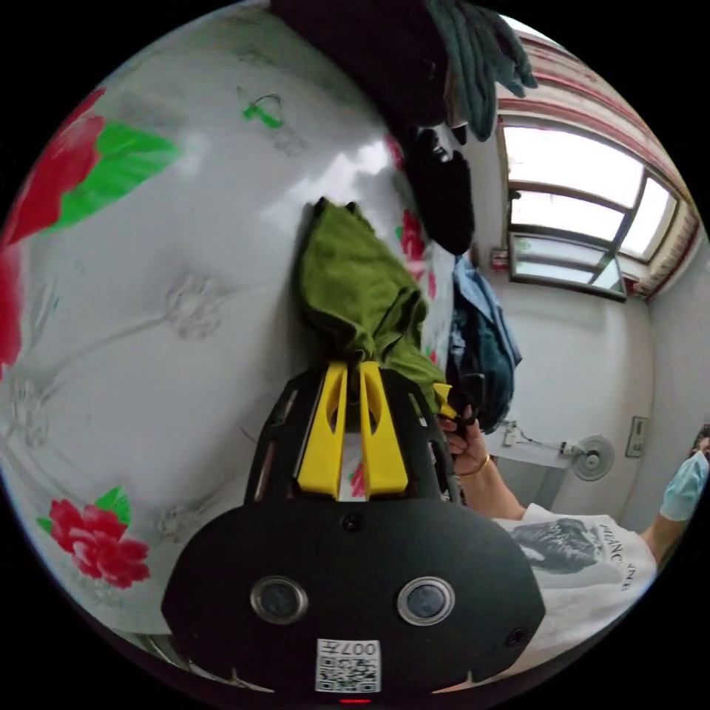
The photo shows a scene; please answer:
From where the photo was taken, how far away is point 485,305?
2.680 ft

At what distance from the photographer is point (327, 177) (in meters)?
0.144

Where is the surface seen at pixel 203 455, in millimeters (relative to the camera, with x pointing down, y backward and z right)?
(57, -98, -94)

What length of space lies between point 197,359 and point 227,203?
0.091 m

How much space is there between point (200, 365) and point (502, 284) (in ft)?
8.319

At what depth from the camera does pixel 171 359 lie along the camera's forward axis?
0.080 m

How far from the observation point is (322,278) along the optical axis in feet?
0.507

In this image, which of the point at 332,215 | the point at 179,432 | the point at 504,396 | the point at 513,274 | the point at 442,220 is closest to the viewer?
the point at 179,432

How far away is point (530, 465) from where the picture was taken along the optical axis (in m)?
1.502

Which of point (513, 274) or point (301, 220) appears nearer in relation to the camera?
point (301, 220)

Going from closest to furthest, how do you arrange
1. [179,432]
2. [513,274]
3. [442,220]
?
[179,432] → [442,220] → [513,274]

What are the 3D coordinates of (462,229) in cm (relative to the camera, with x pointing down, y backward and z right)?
(-28.4, -36.4, 22.6)

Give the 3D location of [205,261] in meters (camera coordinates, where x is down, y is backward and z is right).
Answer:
(-0.053, -0.086, -0.081)

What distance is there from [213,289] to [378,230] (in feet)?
0.700

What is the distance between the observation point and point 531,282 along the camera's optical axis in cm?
149.3

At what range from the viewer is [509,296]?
1.802 m

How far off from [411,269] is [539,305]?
2.226 m

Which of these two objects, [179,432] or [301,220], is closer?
[179,432]

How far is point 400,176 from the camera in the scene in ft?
0.884

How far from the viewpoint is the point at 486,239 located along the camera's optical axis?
62.89 inches

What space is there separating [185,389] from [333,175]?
21.1cm

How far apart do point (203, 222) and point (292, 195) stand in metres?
0.073

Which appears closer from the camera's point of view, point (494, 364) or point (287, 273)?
point (287, 273)
